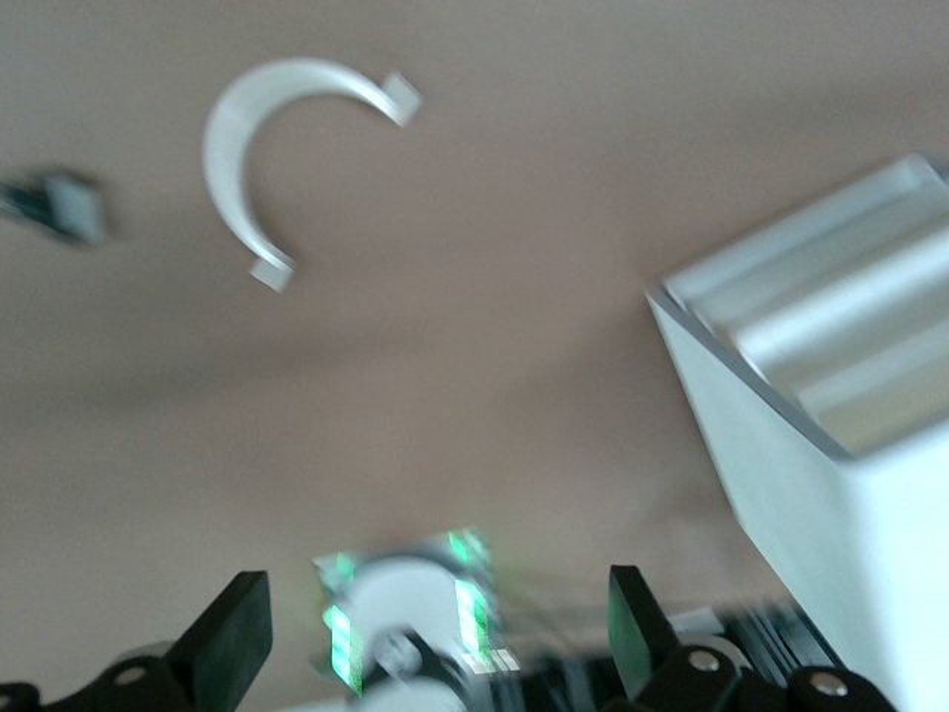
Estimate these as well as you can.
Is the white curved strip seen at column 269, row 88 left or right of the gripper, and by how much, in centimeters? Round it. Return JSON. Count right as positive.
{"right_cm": -15}

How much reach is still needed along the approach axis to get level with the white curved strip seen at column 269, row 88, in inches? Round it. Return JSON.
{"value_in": 11}

